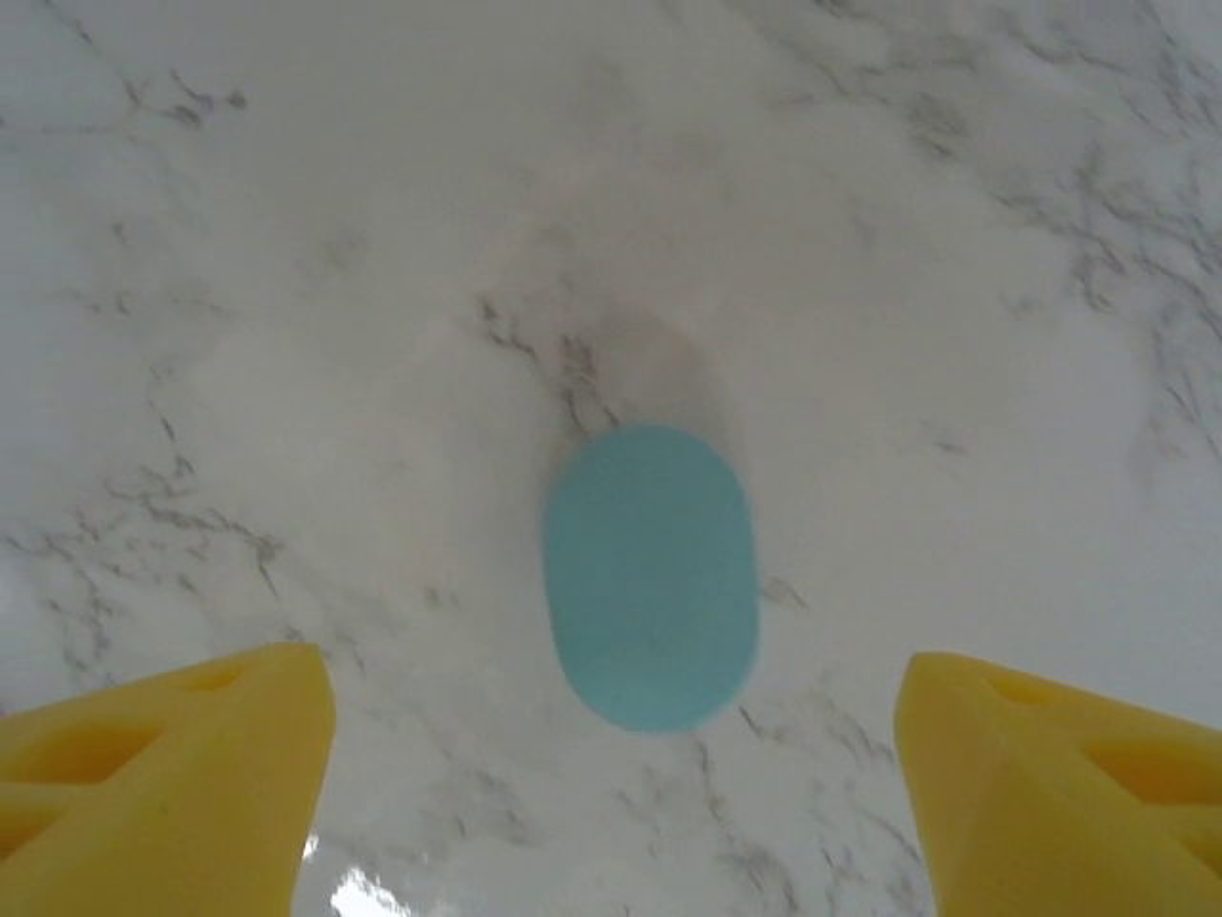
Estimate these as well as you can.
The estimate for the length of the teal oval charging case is 0.059 metres.
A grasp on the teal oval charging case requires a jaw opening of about 0.040 metres.
